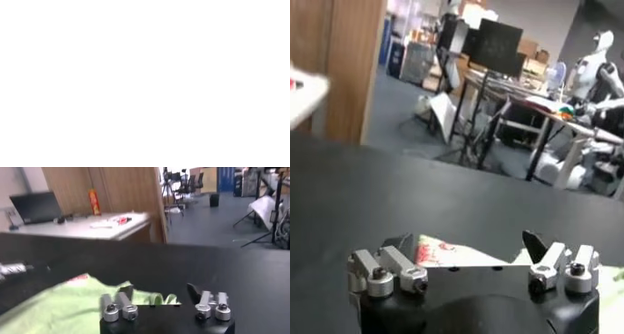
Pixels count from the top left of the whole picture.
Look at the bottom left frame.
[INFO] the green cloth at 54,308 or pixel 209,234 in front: green cloth at 54,308
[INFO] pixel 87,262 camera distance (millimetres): 580
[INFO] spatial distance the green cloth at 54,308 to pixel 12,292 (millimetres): 242
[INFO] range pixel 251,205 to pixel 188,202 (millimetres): 3080
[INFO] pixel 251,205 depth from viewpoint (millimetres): 2647
